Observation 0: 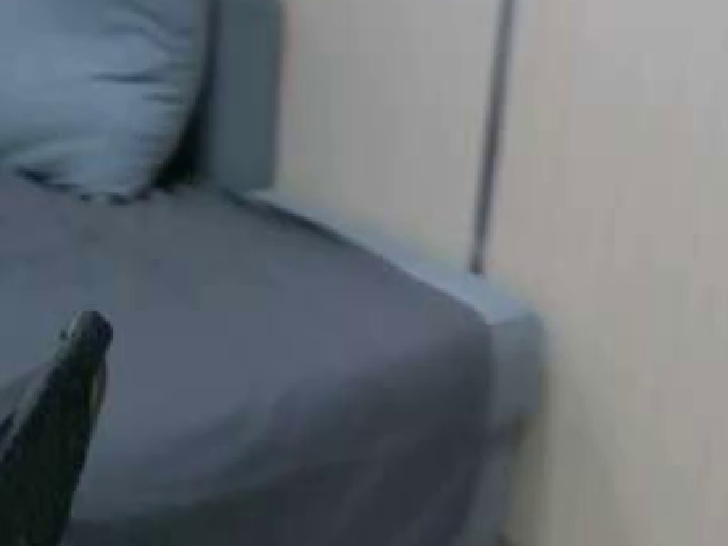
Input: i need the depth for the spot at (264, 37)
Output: 1.36 m
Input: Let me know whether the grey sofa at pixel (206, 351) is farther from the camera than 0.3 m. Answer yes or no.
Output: Yes
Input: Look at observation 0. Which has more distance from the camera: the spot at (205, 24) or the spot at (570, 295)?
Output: The spot at (205, 24)
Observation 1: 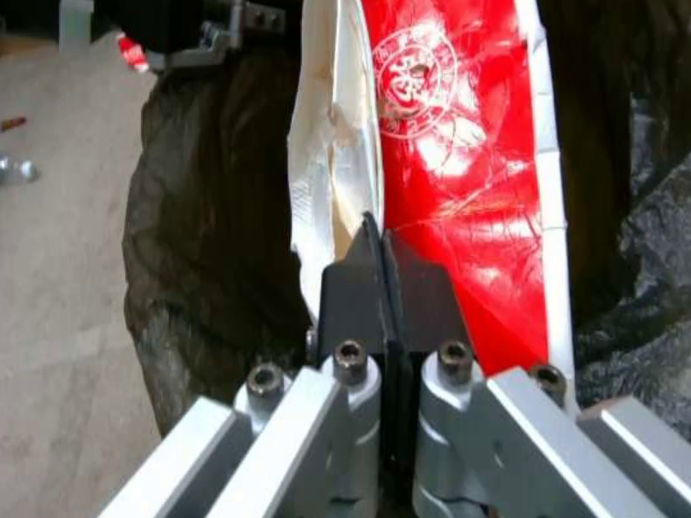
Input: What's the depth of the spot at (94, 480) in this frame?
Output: 0.58 m
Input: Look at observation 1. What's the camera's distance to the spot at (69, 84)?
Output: 1.45 m
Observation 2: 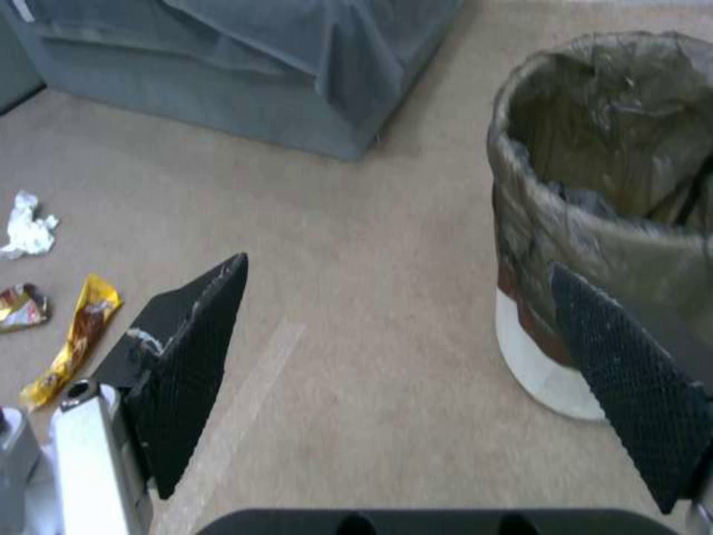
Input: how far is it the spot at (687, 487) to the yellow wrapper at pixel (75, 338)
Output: 0.79 m
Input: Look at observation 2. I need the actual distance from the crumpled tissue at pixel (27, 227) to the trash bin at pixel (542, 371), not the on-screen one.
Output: 1.10 m
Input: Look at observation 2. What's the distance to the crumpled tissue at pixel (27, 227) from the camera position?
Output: 0.86 m
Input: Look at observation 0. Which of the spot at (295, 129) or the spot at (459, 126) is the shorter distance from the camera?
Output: The spot at (459, 126)
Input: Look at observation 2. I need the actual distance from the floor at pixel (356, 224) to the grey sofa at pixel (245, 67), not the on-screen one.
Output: 0.33 m
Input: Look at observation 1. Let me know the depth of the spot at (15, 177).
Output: 1.12 m
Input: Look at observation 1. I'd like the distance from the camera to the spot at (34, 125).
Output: 1.29 m
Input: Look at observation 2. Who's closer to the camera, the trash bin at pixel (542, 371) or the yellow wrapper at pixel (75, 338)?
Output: The trash bin
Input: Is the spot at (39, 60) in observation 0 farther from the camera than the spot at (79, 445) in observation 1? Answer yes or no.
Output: Yes
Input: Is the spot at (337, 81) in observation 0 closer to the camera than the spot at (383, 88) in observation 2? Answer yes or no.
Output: No
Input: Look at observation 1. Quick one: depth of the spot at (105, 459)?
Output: 0.60 m
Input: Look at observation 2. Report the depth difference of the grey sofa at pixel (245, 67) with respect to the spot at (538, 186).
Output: 0.43 m
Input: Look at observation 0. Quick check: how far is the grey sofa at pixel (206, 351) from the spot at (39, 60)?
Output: 0.68 m
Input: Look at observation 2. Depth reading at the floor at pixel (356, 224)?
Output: 0.72 m
